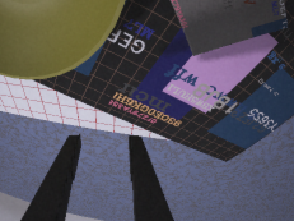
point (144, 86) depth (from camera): 0.215 meters.
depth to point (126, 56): 0.190 meters.
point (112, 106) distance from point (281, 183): 2.839 meters.
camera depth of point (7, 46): 0.156 meters.
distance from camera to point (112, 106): 0.240 meters.
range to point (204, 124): 0.254 meters.
